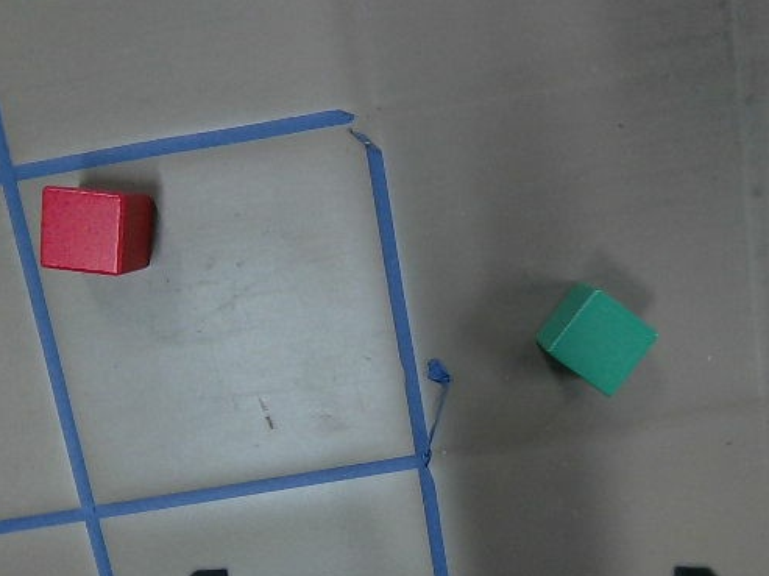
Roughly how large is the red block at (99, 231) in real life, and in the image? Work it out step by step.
Actual span ≈ 6.7 cm
Endpoints: (40, 225), (152, 237)
Span in the image = sqrt((152 - 40)^2 + (237 - 225)^2) = 113 px
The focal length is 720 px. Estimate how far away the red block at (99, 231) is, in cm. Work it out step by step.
Depth = focal length * actual span / span in the image = 720 * 6.7 / 113 = 42.7 cm
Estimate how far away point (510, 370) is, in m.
0.494
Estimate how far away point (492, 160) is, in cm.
47.1
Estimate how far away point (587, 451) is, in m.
0.503
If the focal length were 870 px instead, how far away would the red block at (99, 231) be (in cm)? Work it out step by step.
Depth = focal length * actual span / span in the image = 870 * 6.7 / 113 = 51.6 cm
